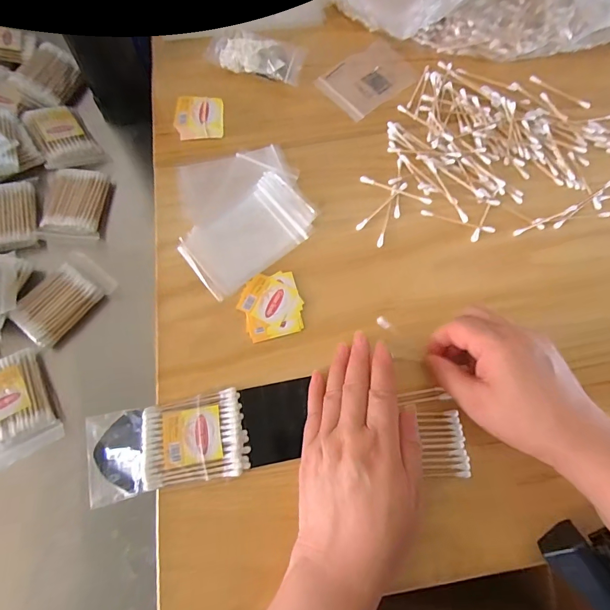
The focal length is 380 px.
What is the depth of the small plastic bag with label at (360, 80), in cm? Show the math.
Edge pixels: (334, 103), (401, 56)
Actual size ≈ 9.4 cm
Size in pixels = √((401 − 334)² + (103 − 56)²) = 82 px
Depth = focal length × actual size / size in pixels = 380 × 9.4 / 82 = 43.6 cm
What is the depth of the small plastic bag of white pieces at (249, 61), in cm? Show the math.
Edge pixels: (210, 45), (302, 67)
Actual size ≈ 10.4 cm
Size in pixels = √((302 − 210)² + (67 − 45)²) = 95 px
Depth = focal length × actual size / size in pixels = 380 × 10.4 / 95 = 41.6 cm
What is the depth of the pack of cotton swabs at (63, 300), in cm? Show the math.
Edge pixels: (25, 334), (99, 266)
Actual size ≈ 10.0 cm
Size in pixels = √((99 − 25)² + (334 − 266)²) = 100 px
Depth = focal length × actual size / size in pixels = 380 × 10.0 / 100 = 38.0 cm
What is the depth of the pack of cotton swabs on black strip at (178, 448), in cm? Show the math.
Edge pixels: (88, 465), (247, 431)
Actual size ≈ 12.4 cm
Size in pixels = √((247 − 88)² + (465 − 431)²) = 163 px
Depth = focal length × actual size / size in pixels = 380 × 12.4 / 163 = 28.9 cm
